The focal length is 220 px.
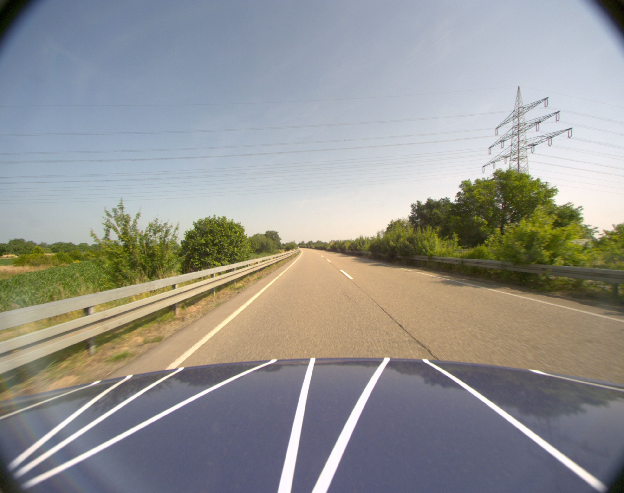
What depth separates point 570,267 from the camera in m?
6.40

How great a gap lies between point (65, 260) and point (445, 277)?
52.6 m

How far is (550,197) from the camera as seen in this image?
1521 inches

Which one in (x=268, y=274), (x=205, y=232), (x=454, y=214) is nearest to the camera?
(x=205, y=232)

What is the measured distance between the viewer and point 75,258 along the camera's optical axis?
46319mm

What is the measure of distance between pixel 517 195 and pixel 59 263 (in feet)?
253

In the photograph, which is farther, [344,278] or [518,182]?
[518,182]

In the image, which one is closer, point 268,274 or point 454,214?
point 268,274

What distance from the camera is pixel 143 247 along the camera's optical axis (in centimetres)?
958

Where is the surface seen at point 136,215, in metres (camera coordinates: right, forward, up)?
(-7.35, 9.13, 1.40)

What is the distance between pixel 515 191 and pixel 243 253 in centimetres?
4821

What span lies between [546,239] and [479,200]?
138 feet

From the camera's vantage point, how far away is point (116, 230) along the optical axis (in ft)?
30.9

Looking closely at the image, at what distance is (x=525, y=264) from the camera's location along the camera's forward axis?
7.00 metres

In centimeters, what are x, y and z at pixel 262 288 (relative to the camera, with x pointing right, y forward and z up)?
(-214, 920, -166)

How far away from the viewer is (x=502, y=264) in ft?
26.2

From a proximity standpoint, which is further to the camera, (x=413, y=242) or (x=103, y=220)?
(x=413, y=242)

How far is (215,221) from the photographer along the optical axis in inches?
540

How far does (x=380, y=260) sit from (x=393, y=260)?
3.70m

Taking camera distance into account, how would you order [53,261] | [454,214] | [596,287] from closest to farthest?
[596,287]
[53,261]
[454,214]

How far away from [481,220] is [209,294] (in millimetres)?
49871

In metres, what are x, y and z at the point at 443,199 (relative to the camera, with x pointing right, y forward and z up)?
(37.48, 62.85, 14.16)

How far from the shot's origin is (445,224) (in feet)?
162
